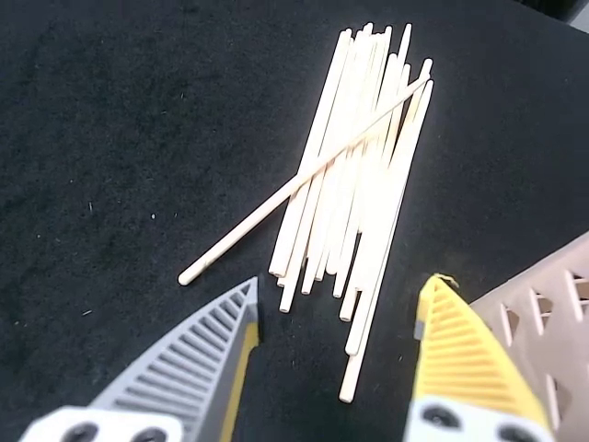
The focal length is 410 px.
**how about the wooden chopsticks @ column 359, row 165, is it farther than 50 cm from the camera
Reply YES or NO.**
NO.

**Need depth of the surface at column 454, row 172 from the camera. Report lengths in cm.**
25.8 cm.

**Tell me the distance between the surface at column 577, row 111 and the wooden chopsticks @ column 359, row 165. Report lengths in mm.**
200 mm.

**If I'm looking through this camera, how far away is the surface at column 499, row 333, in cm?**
15.0 cm.

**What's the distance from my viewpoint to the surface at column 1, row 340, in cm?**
16.9 cm.

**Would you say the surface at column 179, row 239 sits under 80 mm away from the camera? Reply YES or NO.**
NO.

